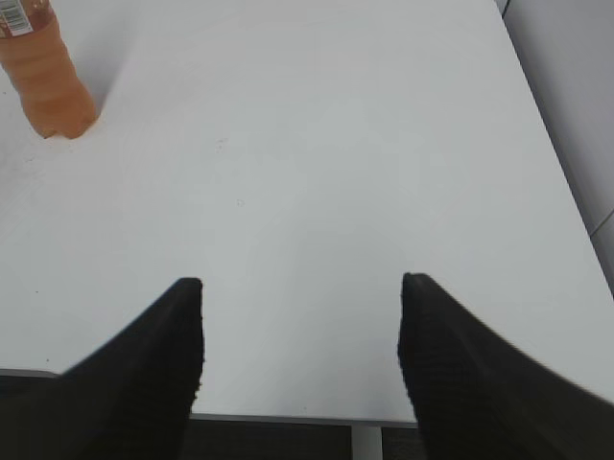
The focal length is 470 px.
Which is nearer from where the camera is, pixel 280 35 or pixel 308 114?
pixel 308 114

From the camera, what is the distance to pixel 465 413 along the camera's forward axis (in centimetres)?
7.9

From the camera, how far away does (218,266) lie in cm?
37.1

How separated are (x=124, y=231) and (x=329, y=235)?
16.8cm

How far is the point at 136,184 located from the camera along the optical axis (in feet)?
1.357

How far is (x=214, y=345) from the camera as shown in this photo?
33.6 centimetres

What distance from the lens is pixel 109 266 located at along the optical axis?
36.8 cm

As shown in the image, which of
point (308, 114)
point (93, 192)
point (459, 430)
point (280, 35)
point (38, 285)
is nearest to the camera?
point (459, 430)

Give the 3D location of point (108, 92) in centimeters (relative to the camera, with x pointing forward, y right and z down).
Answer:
(47.8, -20.2, -12.1)

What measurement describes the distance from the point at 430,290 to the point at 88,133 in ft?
1.381

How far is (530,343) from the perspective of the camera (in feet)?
1.143

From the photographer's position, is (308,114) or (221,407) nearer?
(221,407)

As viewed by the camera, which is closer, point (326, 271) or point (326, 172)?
point (326, 271)

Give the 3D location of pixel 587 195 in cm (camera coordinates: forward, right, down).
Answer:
(47.0, 27.6, -1.8)

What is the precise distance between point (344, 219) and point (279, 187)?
0.217 feet

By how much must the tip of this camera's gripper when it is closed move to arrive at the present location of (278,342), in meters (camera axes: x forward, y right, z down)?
(0.218, -0.021, 0.068)

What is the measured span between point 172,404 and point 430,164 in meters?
0.386

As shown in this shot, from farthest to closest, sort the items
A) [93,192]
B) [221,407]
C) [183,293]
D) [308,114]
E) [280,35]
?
[280,35], [308,114], [93,192], [221,407], [183,293]

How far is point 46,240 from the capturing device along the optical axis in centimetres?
37.8

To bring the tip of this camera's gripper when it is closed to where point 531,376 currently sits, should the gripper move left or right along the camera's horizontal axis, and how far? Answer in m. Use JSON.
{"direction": "right", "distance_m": 0.037}

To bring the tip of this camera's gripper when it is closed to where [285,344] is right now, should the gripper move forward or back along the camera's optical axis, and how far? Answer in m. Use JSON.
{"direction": "forward", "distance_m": 0.218}

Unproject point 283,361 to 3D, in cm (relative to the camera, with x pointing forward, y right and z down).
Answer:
(33.2, -1.8, 10.5)

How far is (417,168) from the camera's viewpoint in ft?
1.443

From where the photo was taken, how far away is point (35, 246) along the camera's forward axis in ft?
1.228

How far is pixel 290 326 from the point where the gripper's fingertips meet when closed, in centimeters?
23.3

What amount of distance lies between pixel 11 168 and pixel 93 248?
11.9 cm

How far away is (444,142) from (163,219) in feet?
0.896
